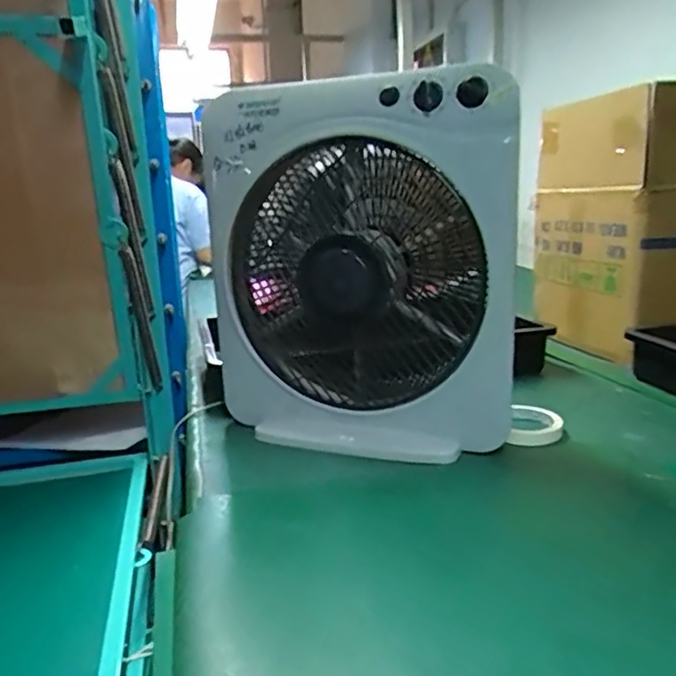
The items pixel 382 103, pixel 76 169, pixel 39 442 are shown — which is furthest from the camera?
pixel 39 442

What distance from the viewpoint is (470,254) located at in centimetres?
67.4

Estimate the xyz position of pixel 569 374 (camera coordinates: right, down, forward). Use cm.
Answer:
(37.9, 5.9, 100.8)

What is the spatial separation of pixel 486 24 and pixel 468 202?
131.5 cm

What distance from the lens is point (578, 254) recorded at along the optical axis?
3.528 feet

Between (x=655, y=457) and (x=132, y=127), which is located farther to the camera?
(x=132, y=127)

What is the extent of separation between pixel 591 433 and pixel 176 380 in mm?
647

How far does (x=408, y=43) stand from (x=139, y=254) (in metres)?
1.224

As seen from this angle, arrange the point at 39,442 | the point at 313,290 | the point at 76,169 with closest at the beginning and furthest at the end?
the point at 313,290 → the point at 76,169 → the point at 39,442

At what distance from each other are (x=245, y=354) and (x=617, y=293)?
0.661 metres

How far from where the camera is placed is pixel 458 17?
1.893m

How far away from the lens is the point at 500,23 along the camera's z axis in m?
1.596

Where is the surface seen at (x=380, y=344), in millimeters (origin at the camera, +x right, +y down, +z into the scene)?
(49, 8, 717)

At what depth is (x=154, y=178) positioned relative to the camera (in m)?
0.950

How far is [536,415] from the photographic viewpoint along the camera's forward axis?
2.604 feet

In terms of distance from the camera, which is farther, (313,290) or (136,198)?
(136,198)

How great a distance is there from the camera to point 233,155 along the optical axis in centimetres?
71.9

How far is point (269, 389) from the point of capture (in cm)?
78.4

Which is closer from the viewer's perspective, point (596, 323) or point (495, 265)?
point (495, 265)

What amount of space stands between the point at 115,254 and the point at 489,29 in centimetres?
131.6

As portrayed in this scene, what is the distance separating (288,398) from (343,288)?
0.541 ft

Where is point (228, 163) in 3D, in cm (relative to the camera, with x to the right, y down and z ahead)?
(-13.0, -20.7, 72.8)

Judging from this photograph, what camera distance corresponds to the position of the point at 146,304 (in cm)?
92.3
